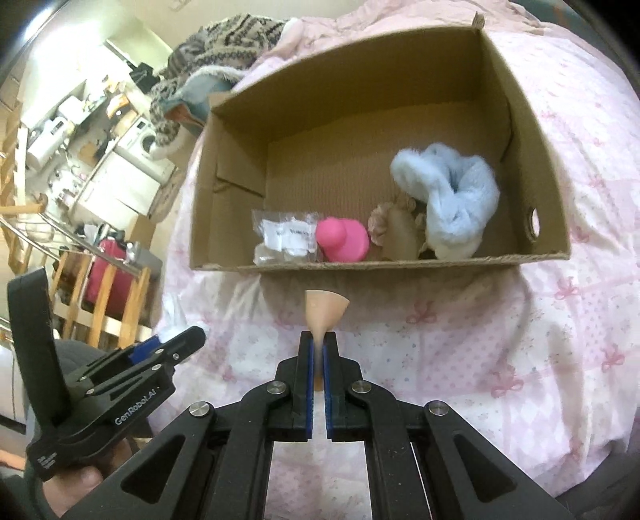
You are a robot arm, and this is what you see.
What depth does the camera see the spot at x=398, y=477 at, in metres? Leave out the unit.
0.040
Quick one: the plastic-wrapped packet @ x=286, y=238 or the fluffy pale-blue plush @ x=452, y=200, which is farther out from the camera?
plastic-wrapped packet
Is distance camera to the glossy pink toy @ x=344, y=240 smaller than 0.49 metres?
yes
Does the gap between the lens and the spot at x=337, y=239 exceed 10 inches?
no
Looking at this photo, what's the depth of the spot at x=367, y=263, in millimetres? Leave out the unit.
127
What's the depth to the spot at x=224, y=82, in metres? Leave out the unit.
0.494
